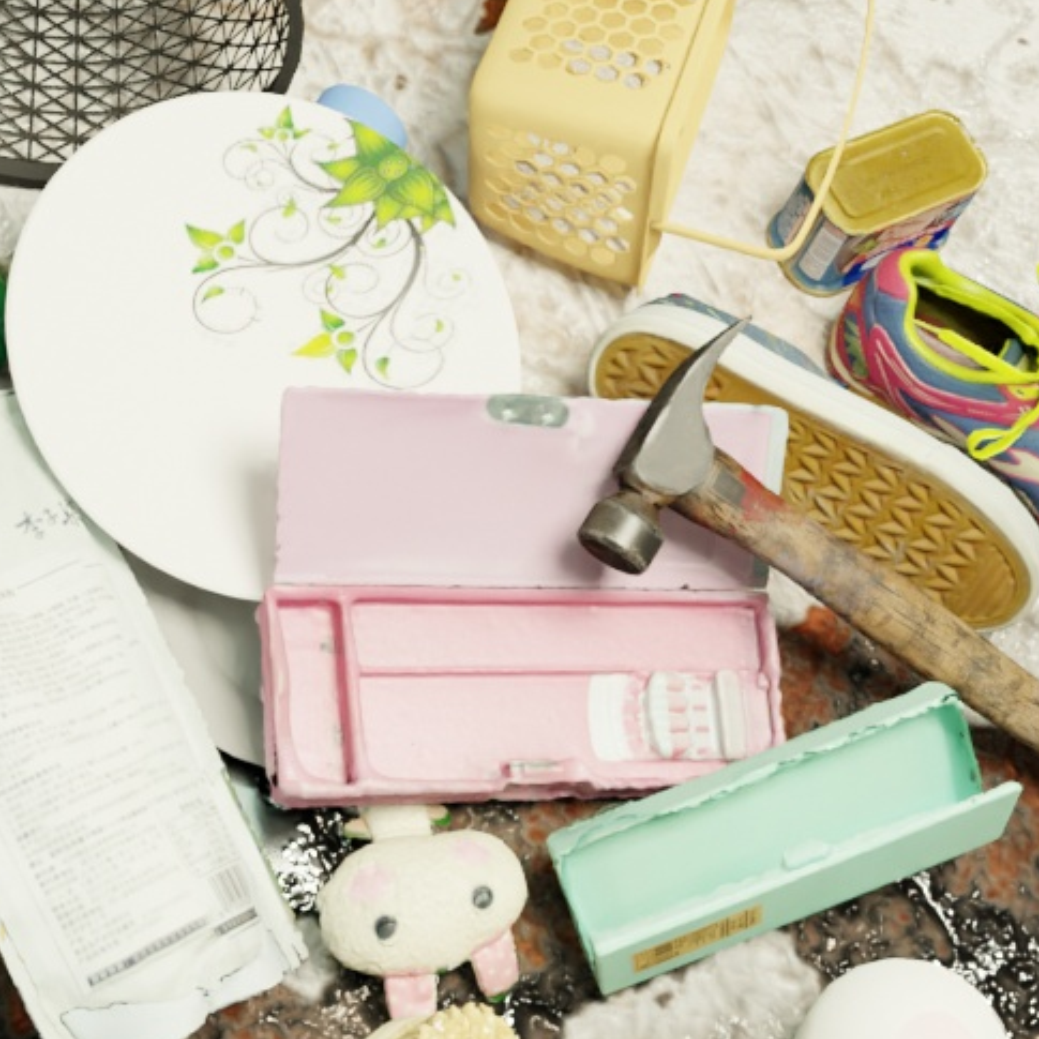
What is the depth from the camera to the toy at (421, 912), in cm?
81.3
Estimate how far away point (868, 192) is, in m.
0.951
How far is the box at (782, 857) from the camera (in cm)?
80.6
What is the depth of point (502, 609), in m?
0.815
